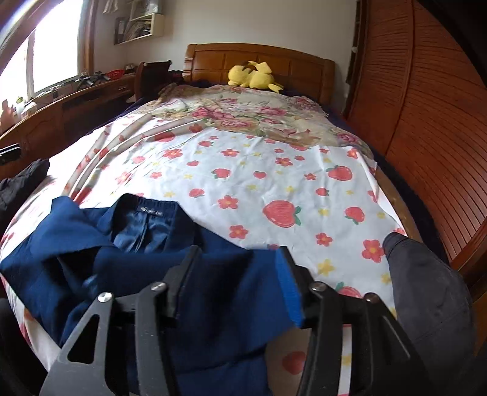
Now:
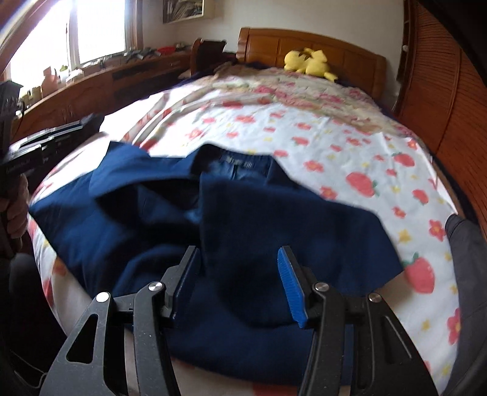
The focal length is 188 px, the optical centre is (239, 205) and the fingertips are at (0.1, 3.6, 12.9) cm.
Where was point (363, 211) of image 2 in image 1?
[266, 252]
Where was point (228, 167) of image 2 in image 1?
[141, 218]
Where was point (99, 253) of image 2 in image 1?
[50, 308]
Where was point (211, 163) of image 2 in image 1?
[128, 214]
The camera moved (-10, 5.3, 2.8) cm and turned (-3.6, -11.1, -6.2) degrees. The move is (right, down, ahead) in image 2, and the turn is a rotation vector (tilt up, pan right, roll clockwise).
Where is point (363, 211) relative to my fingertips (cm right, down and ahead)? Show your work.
Match in image 1: (266, 252)
Lens distortion: too large to triangulate
Depth by eye ≈ 21.8 cm
Right of the camera ≈ 17.2 cm
Down from the camera ≈ 0.9 cm
From the fingertips = (right, down, depth) − fingertips = (17.2, 0.9, 21.8) − (0.1, 3.6, 12.9) = (17.1, -2.7, 8.9) cm
Between the fingers? no
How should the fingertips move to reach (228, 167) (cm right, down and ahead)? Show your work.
Match in image 1: (141, 218)
Lens distortion: too large to triangulate
Depth by eye ≈ 32.5 cm
Right of the camera = (x − centre x) × depth ÷ focal length = (228 − 239) × 32.5 ÷ 188 = -1.9 cm
Down from the camera = (y − centre y) × depth ÷ focal length = (167 − 205) × 32.5 ÷ 188 = -6.6 cm
From the fingertips = (right, down, depth) − fingertips = (-1.9, -6.6, 32.5) − (0.1, 3.6, 12.9) = (-2.0, -10.2, 19.6) cm
Between the fingers? no
